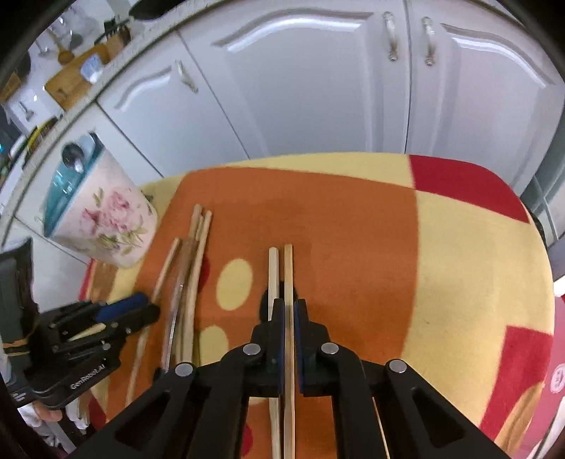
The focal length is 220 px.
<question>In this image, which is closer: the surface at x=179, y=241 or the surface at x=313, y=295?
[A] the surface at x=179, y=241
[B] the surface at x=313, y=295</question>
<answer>[B] the surface at x=313, y=295</answer>
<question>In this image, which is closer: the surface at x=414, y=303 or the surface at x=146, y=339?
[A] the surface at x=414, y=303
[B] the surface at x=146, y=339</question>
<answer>[A] the surface at x=414, y=303</answer>
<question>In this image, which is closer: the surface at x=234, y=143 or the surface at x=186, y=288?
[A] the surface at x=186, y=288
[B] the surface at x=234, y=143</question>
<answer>[A] the surface at x=186, y=288</answer>
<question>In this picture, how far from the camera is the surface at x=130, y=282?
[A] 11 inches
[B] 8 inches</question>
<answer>[B] 8 inches</answer>
